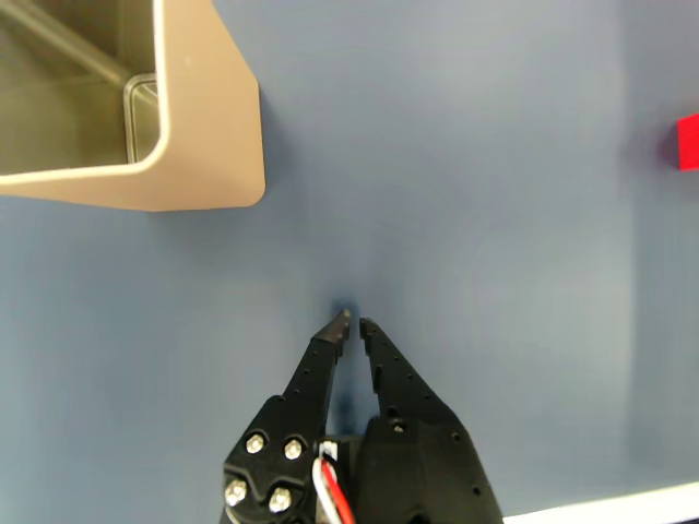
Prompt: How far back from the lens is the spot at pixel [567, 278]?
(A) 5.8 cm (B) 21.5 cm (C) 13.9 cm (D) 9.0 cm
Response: (C) 13.9 cm

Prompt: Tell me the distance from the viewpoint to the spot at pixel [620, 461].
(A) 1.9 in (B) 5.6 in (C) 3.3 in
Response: (B) 5.6 in

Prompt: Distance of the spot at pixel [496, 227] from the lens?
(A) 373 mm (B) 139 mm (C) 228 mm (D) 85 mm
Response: (B) 139 mm

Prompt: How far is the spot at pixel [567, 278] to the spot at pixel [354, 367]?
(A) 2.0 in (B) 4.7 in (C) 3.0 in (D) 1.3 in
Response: (B) 4.7 in

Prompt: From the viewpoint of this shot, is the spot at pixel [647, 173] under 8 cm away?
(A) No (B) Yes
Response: (A) No

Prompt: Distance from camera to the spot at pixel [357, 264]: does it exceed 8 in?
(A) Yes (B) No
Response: (B) No

